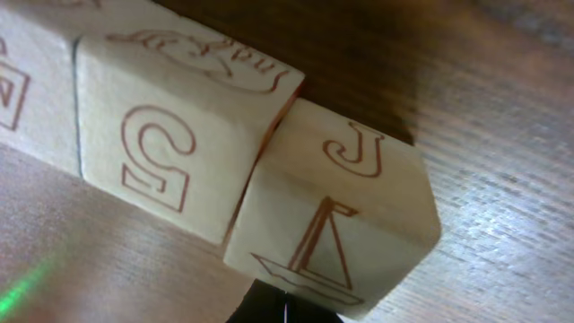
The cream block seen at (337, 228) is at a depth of 4.6 centimeters.
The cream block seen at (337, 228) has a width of 3.0 centimeters.
